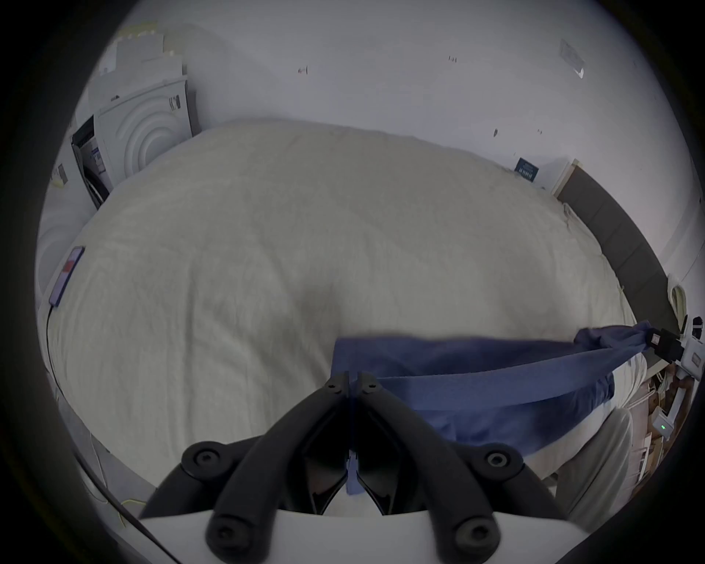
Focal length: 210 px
spatial distance the spot at x=445, y=292 to the spot at x=238, y=426 (cm)	29
which nearer the spot at x=195, y=155 or the spot at x=219, y=409	spot at x=219, y=409
depth reading for the spot at x=445, y=292 (cm)	27
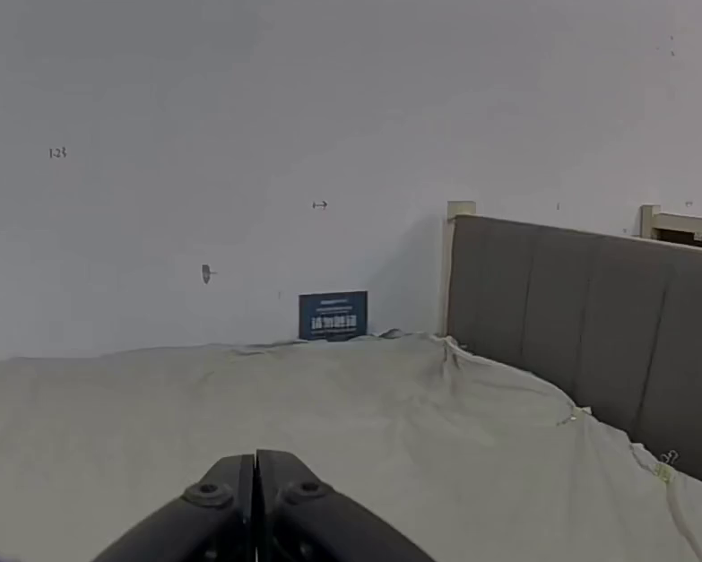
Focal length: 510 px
spatial distance the spot at x=281, y=164 to the spot at x=175, y=318 (cm)	44
which nearer the spot at x=662, y=142 or the spot at x=29, y=230	spot at x=29, y=230
depth reading for the spot at x=218, y=116 (cm)	108
